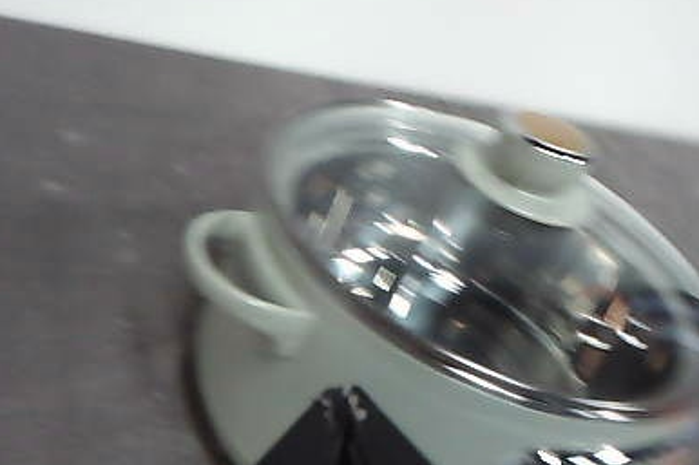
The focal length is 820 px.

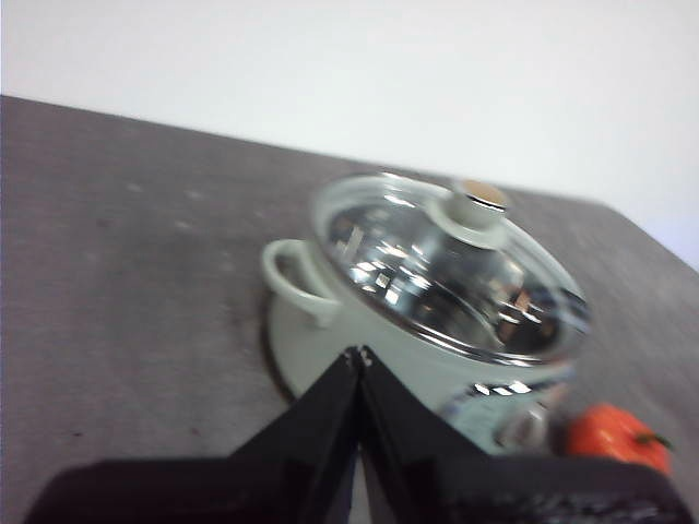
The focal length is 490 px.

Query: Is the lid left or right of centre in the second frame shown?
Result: Right.
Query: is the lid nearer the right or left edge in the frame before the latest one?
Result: Right.
